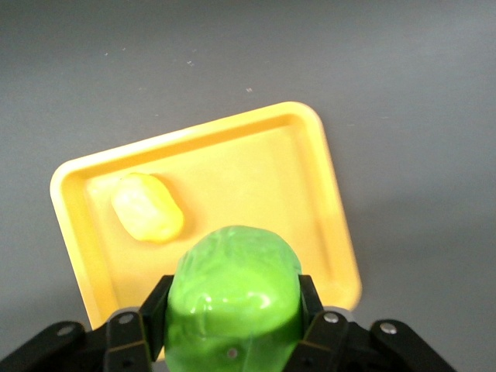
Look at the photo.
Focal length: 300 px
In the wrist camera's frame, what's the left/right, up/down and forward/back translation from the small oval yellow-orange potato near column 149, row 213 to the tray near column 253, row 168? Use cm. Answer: right by 11.3 cm, then up by 5.1 cm, then forward by 4.6 cm
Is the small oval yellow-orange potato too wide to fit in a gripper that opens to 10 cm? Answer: no
